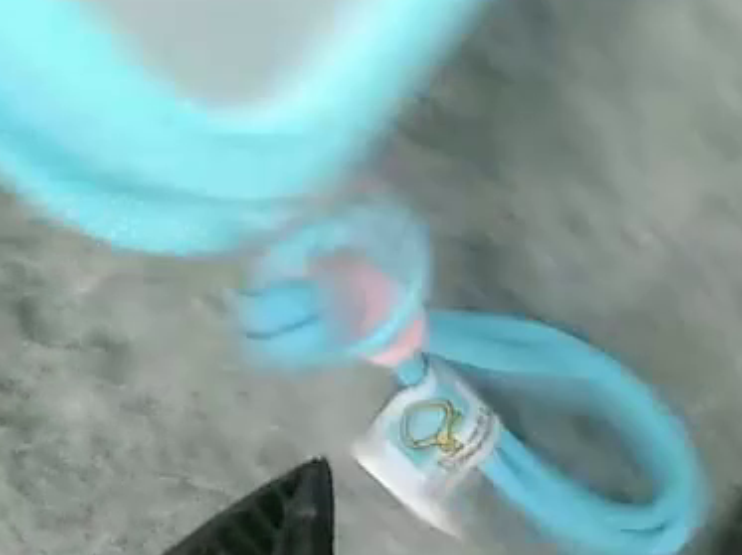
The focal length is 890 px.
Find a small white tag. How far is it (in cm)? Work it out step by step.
Pixel: (434, 430)
Edges: (398, 497), (483, 402)
Size in pixels = sqrt((483 - 398)^2 + (497 - 402)^2) = 127 px
Physical size: about 2.8 cm
Depth = focal length * physical size / size in pixels = 890 * 2.8 / 127 = 19.6 cm
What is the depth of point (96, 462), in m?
0.190
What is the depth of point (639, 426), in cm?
20.0
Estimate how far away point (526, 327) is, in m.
0.193
